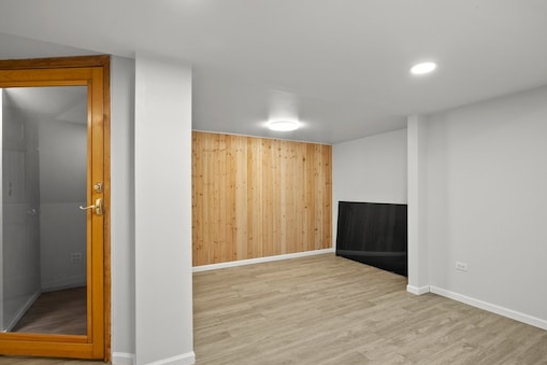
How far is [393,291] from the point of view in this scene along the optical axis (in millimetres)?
3232

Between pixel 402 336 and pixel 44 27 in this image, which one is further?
pixel 402 336

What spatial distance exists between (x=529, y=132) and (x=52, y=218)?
422 centimetres

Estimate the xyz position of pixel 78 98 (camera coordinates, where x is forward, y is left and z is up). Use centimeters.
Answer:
(207, 145, 62)

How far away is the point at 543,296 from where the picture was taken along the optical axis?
229 cm

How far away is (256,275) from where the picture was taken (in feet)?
13.1

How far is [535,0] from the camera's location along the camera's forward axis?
129 centimetres

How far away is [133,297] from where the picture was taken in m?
1.90

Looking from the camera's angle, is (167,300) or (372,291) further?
(372,291)

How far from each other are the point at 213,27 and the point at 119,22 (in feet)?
1.66

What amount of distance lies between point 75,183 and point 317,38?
2.01 metres

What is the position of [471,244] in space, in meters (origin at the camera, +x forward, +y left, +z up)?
(2.84, -2.20, -0.70)

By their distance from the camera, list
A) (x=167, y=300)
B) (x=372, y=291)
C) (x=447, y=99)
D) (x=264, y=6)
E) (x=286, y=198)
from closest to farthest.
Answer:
1. (x=264, y=6)
2. (x=167, y=300)
3. (x=447, y=99)
4. (x=372, y=291)
5. (x=286, y=198)

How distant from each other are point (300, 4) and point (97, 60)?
5.13 ft

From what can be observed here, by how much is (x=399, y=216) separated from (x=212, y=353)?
3.38m

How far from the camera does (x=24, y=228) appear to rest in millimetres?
2127

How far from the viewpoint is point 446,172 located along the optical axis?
3091 millimetres

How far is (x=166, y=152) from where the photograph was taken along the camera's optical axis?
6.19ft

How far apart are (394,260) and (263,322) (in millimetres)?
2510

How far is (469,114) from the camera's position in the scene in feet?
9.54

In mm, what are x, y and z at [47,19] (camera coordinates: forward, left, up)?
(1514, 1213, 869)

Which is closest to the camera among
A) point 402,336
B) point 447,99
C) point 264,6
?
point 264,6
